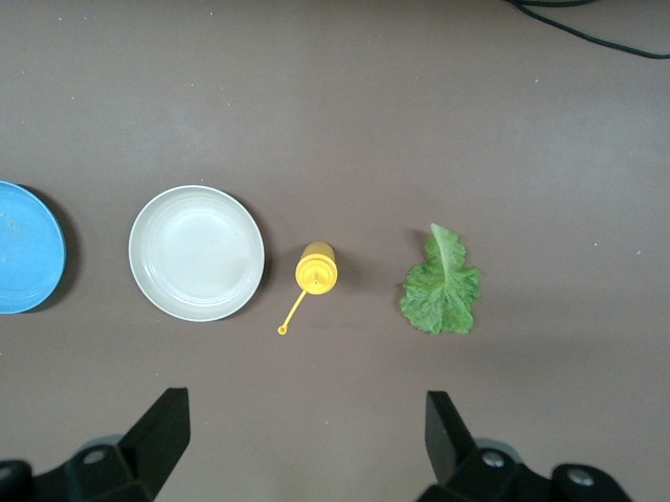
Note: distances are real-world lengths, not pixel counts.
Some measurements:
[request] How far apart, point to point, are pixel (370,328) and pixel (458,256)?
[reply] Approx. 16.9 centimetres
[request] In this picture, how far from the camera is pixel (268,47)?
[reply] Approx. 56.3 centimetres
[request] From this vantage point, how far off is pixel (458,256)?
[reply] Approx. 57.7 centimetres
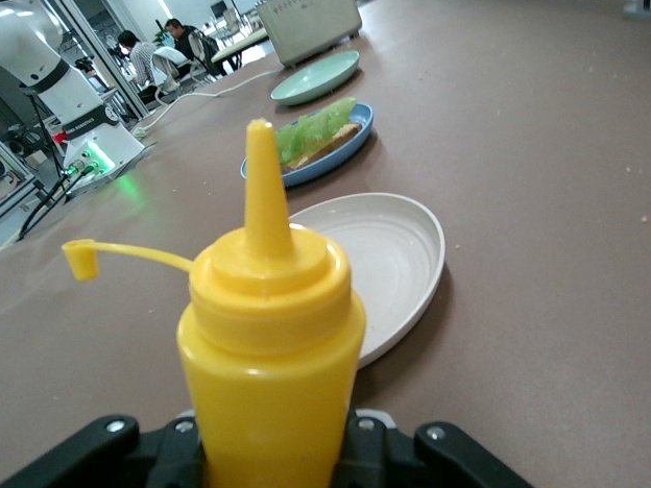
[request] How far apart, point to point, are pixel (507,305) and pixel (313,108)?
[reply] Approx. 59.6 centimetres
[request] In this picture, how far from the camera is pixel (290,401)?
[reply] Approx. 8.8 centimetres
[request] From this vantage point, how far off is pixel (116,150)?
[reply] Approx. 102.2 centimetres
